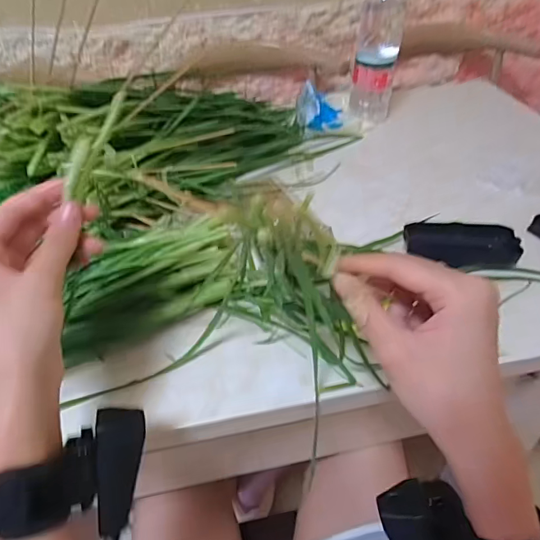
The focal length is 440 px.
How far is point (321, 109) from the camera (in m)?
0.702
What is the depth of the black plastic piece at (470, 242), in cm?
46.5
